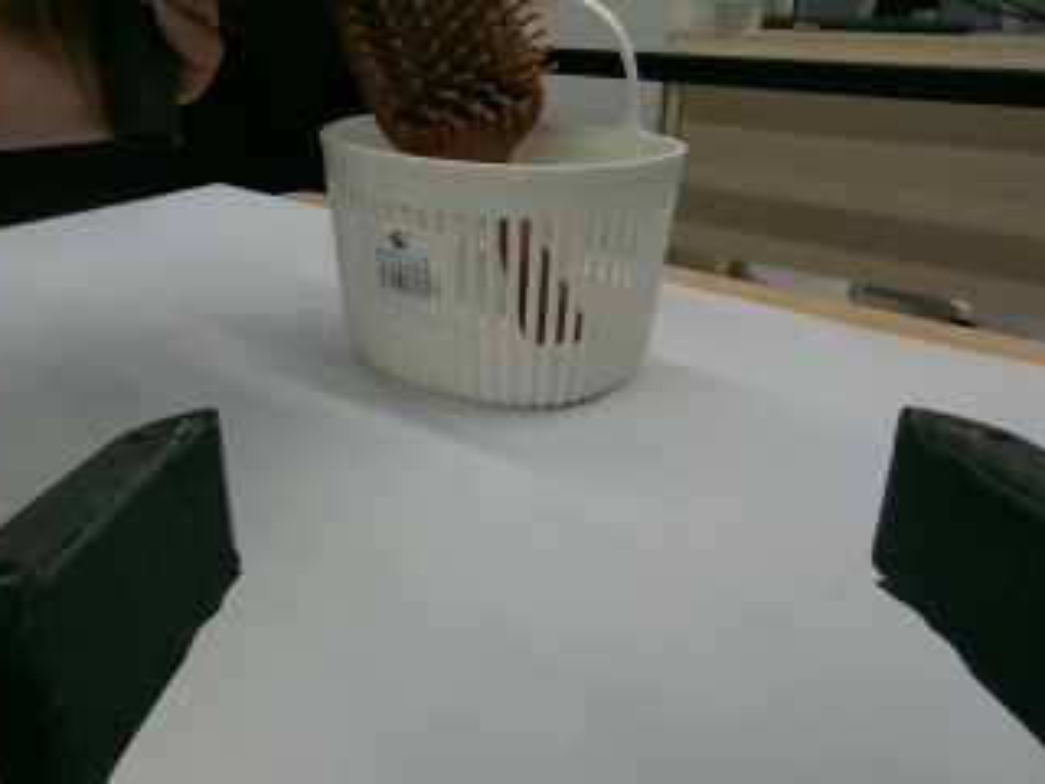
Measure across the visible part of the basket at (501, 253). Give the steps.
Physical size ≈ 16.3 cm
Opposite edges: (346, 318), (685, 148)
Apparent size = √((685 - 346)² + (318 - 148)²) = 379 px
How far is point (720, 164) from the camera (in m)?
1.397
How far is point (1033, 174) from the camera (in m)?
1.114
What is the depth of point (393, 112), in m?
0.302
